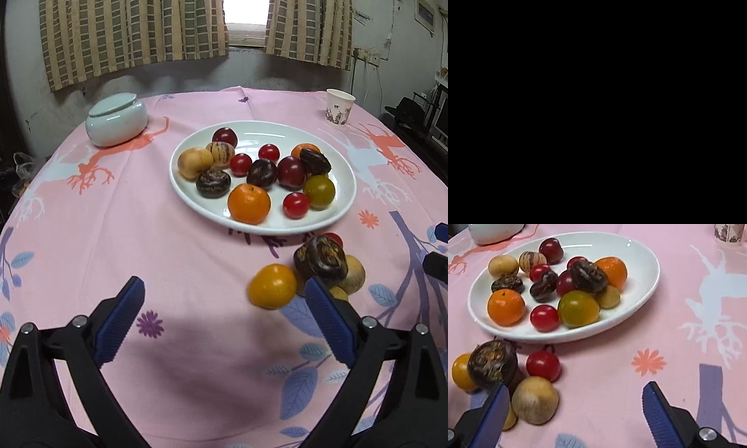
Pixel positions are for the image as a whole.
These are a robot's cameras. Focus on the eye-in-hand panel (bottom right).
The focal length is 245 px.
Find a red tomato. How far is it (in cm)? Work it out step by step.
Position in the image: (544, 365)
Endpoints: (527, 359), (561, 370)
Span in the image = √((561 - 527)² + (370 - 359)²) = 36 px
Actual span ≈ 3.4 cm
Distance = focal length × actual span / span in the image = 245 × 3.4 / 36 = 23.1 cm
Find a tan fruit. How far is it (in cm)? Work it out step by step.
Position in the image: (535, 399)
Endpoints: (515, 389), (555, 411)
Span in the image = √((555 - 515)² + (411 - 389)²) = 46 px
Actual span ≈ 3.8 cm
Distance = focal length × actual span / span in the image = 245 × 3.8 / 46 = 20.2 cm
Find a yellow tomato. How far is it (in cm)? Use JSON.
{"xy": [461, 372], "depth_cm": 21.3}
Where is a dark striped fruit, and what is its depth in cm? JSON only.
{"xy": [493, 362], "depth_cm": 19.1}
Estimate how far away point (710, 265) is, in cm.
32.1
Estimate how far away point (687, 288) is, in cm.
29.5
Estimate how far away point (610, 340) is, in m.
0.26
